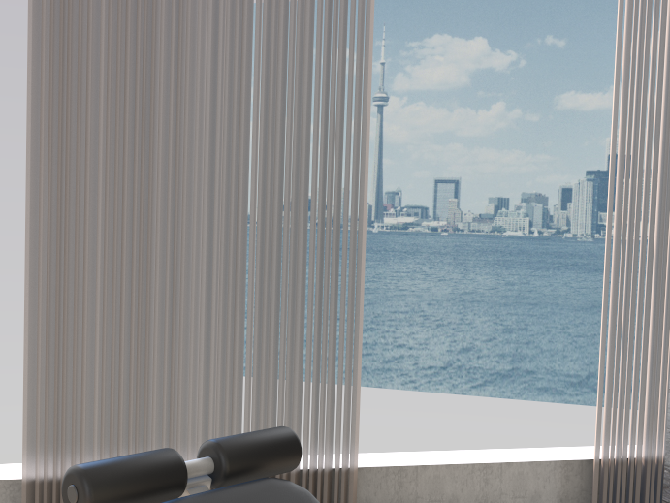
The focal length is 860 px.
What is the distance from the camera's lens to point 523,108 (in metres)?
31.4

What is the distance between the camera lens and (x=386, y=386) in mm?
32730

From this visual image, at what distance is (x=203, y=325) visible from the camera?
2.80 metres

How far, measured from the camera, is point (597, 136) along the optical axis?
1211 inches

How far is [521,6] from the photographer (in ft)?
103

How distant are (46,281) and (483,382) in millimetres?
30212

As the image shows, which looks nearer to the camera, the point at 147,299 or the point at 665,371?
the point at 147,299

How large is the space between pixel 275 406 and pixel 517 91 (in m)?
29.9

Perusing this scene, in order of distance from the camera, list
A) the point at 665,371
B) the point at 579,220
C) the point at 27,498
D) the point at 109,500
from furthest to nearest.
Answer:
1. the point at 579,220
2. the point at 665,371
3. the point at 27,498
4. the point at 109,500

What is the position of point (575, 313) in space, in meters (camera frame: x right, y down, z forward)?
(8.54, 2.22, 31.02)

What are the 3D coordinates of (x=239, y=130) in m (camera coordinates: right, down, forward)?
(-0.31, -0.40, 2.81)

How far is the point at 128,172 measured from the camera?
2.72 m

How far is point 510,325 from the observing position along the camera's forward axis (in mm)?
31564

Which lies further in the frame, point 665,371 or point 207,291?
point 665,371

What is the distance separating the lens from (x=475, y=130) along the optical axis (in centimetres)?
3176

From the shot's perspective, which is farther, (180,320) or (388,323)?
(388,323)

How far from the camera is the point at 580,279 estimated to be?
30946mm

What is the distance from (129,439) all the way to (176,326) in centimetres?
40

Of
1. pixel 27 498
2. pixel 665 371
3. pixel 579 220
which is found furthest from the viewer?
pixel 579 220

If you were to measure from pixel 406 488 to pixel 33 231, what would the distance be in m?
1.58

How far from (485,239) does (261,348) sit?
1158 inches

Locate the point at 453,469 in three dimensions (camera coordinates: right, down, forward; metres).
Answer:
(0.43, 0.80, 3.14)

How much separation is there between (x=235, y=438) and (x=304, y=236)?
59.5 inches
